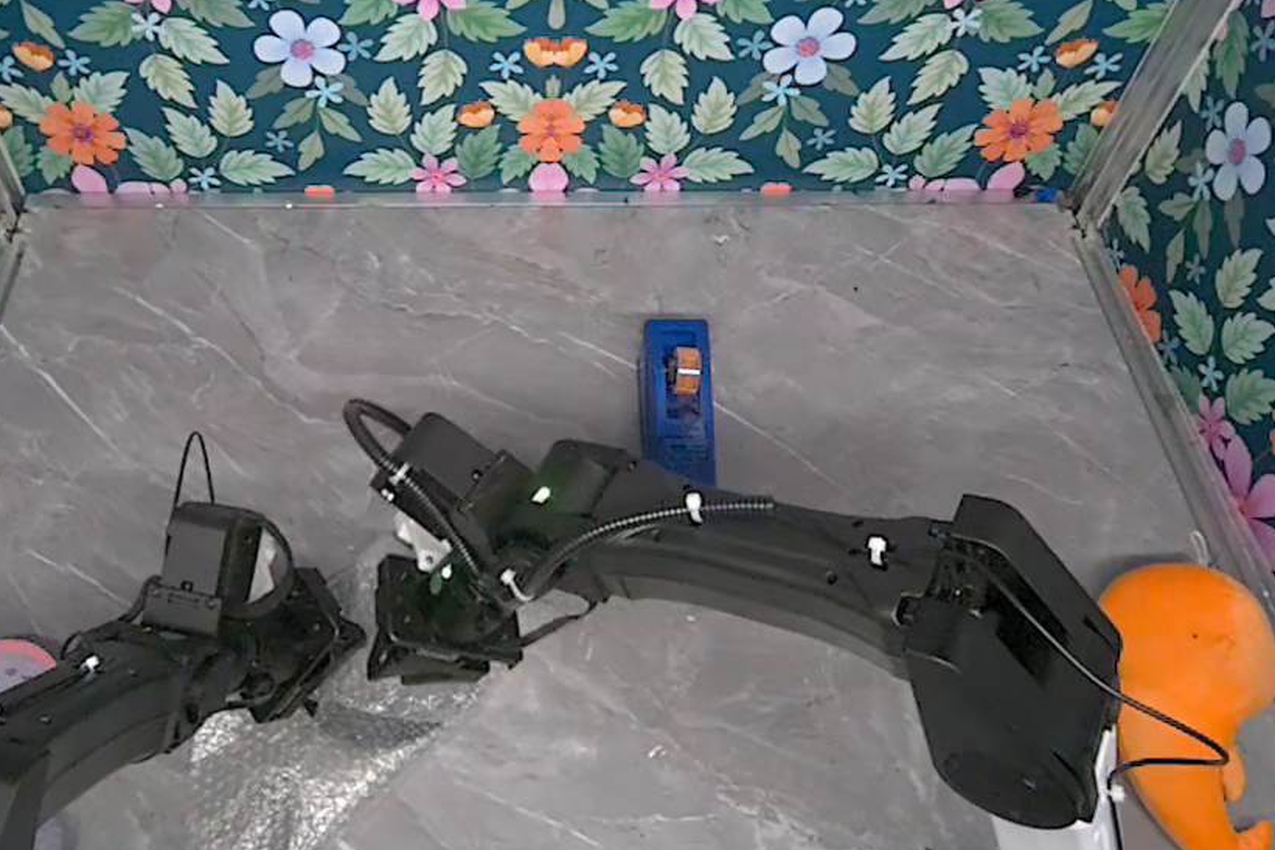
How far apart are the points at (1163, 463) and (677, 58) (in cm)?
58.3
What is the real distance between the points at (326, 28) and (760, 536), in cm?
72.6
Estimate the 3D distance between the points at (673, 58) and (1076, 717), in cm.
76.1
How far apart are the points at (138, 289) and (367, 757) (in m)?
0.54
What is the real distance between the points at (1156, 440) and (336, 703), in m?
0.77
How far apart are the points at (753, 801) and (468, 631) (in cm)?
28.6
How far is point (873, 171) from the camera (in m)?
1.25
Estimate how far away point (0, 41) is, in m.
1.11
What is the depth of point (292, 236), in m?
1.20
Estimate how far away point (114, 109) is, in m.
1.18
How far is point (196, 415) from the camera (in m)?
1.06
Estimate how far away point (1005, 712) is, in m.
0.48
